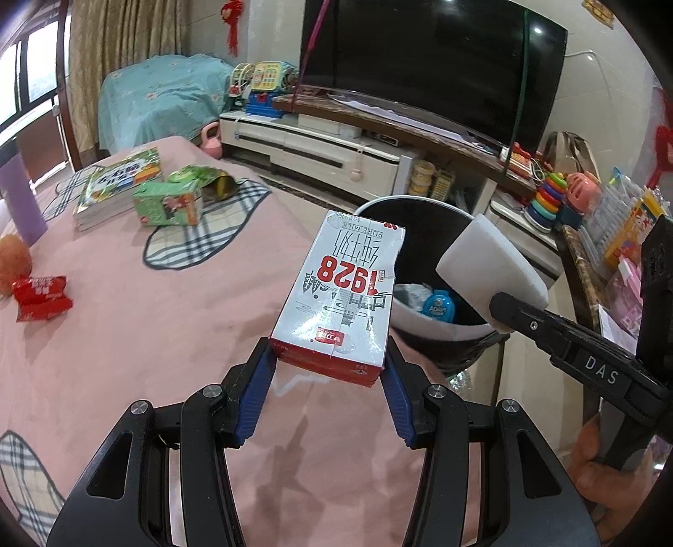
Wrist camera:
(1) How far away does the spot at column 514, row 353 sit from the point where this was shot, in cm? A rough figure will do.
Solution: The spot at column 514, row 353 sits about 61 cm away.
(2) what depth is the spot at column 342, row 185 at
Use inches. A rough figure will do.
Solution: It's about 46 in away.
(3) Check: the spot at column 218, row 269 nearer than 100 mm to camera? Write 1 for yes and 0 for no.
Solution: 0
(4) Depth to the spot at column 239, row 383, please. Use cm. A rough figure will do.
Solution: Close to 8 cm.
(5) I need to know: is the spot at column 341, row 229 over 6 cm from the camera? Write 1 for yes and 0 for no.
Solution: 1
